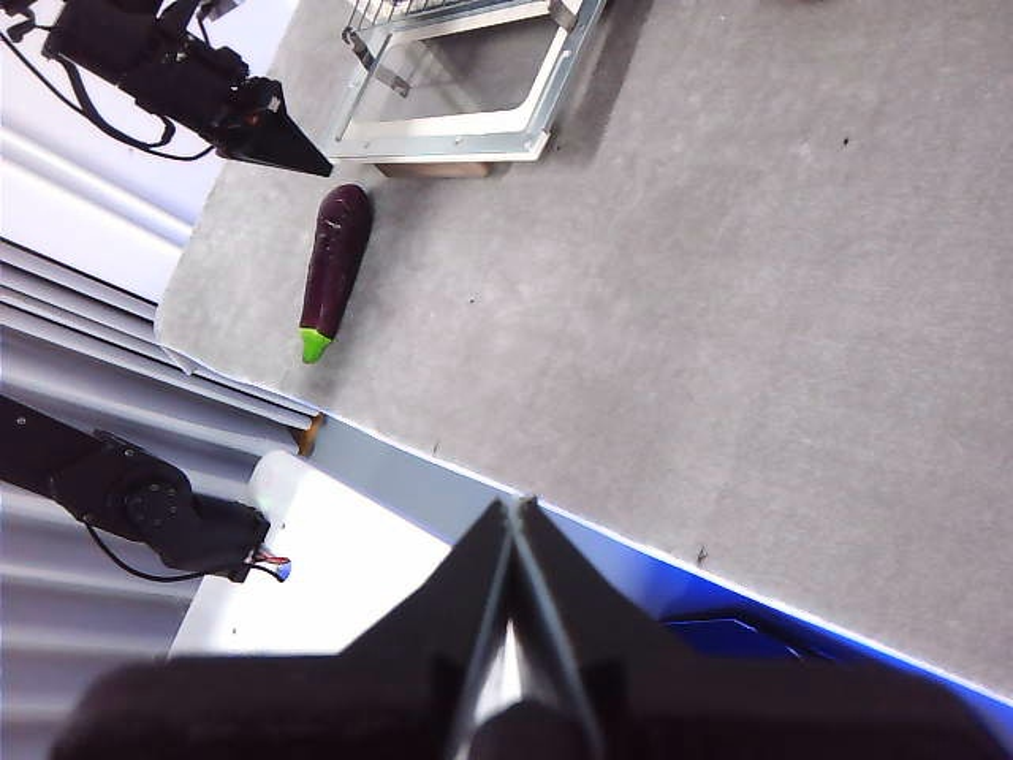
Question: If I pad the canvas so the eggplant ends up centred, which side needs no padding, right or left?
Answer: Right.

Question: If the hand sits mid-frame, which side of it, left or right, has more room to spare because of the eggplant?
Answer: Right.

